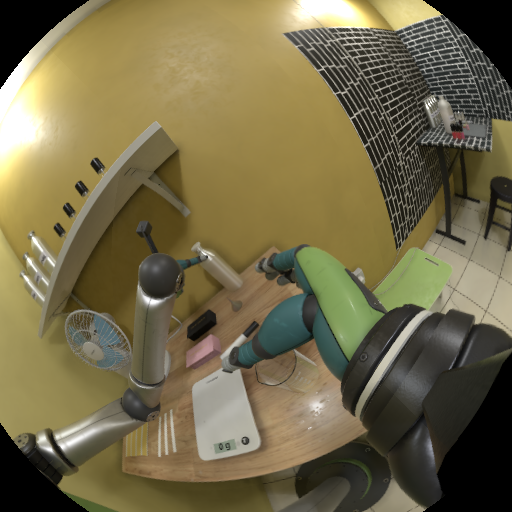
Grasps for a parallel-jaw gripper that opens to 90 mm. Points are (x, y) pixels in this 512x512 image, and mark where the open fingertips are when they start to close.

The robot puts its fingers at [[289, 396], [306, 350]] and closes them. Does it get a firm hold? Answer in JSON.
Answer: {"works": true}

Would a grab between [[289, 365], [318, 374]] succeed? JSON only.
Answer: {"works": true}

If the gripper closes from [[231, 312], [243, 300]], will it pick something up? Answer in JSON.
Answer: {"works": false, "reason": "misses"}

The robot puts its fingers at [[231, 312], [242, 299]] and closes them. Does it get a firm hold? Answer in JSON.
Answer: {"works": false, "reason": "misses"}

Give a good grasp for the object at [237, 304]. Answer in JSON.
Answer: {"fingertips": [[231, 312], [239, 295]]}

